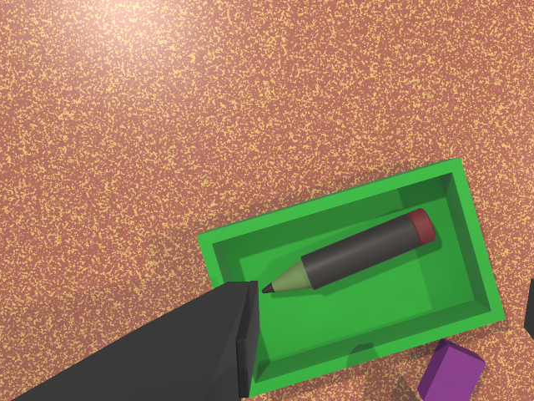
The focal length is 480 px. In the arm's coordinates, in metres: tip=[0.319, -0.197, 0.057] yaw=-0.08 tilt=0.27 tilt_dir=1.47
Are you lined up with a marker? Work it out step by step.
Marker: at (357, 252)
Going straight down, the gripper lands at: (358, 255)
Gap right in the image: about 0.000 m
Gap up in the image: about 0.002 m
Image right, in the arm's axes = (cos(yaw), sin(yaw)) = (cos(-0.08), sin(-0.08)) = (0.997, -0.080)
Image up, in the arm's axes = (-sin(yaw), cos(yaw)) = (0.080, 0.997)
Move = gap right * image right + gap up * image up = 0.000 * (0.997, -0.080) + 0.002 * (0.080, 0.997) = (0.000, 0.002) m
New position = tip + move = (0.319, -0.197) + (0.000, 0.002) = (0.319, -0.195) m
Length of the move = sqrt(0.000^2 + 0.002^2) = 0.002 m
Lined up (within 0.02 m)? 0.002 < 0.02, so yes
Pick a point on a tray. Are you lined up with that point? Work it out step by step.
Tray: at (370, 297)
Going straight down, the gripper lands at: (358, 255)
Gap right in the image: about 0.009 m
Gap up in the image: about -0.025 m
Image right, in the arm's axes = (cos(yaw), sin(yaw)) = (cos(-0.08), sin(-0.08)) = (0.997, -0.080)
Image up, in the arm's axes = (-sin(yaw), cos(yaw)) = (0.080, 0.997)
Move = gap right * image right + gap up * image up = 0.009 * (0.997, -0.080) + (-0.025) * (0.080, 0.997) = (0.007, -0.026) m
New position = tip + move = (0.319, -0.197) + (0.007, -0.026) = (0.326, -0.223) m
Length of the move = sqrt(0.007^2 + (-0.026)^2) = 0.027 m
Lined up (within 0.02 m)? 0.027 >= 0.02, so no
